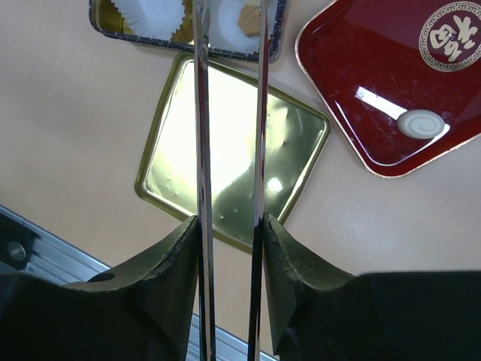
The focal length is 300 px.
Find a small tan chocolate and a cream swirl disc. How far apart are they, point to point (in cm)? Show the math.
Small tan chocolate: pixel (249, 19), depth ≈ 26.8 cm
Cream swirl disc: pixel (419, 123), depth ≈ 26.4 cm
Difference in the image plane ≈ 18.0 cm
Depth difference = 26.8 - 26.4 = 0.4 cm
Straight-line distance = √(difference in the image plane² + depth difference²) = √(18.0² + 0.4²) = 18.0 cm
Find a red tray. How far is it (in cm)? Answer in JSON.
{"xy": [378, 59], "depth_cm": 27.0}
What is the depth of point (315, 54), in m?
0.280
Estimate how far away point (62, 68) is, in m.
0.341
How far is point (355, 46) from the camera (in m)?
0.271
